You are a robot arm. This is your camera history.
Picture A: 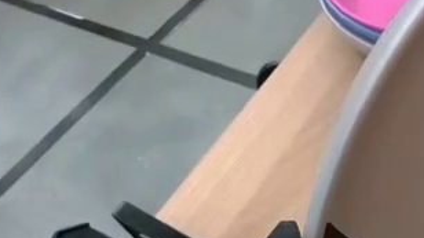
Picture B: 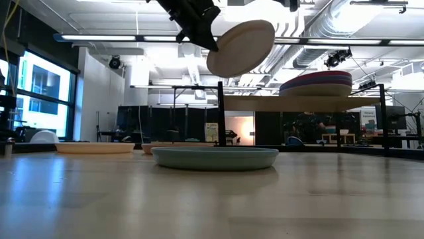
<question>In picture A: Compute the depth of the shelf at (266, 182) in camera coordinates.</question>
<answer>about 0.28 m</answer>
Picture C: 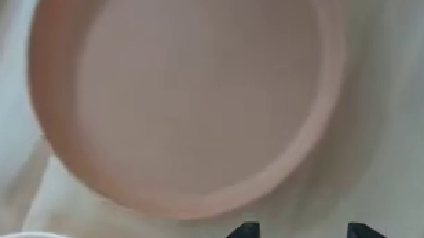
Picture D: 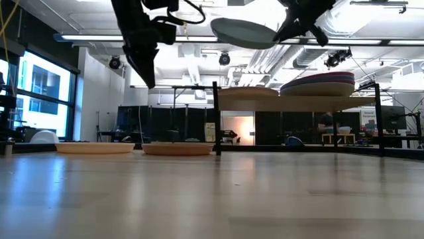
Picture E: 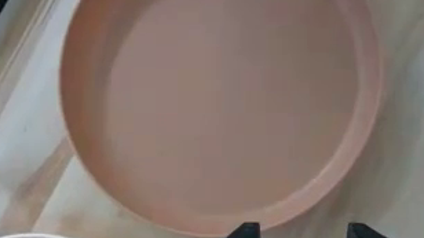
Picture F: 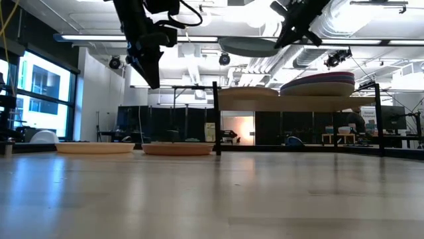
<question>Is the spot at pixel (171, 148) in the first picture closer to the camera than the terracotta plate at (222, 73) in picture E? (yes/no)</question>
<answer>no</answer>
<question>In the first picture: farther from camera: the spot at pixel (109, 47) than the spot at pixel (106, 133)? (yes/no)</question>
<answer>yes</answer>
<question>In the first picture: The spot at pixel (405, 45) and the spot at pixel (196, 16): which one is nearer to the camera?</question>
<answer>the spot at pixel (405, 45)</answer>
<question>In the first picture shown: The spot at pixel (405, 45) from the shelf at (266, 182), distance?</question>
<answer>about 0.20 m</answer>
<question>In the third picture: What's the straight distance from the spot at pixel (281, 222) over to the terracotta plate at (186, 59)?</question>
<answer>about 0.11 m</answer>
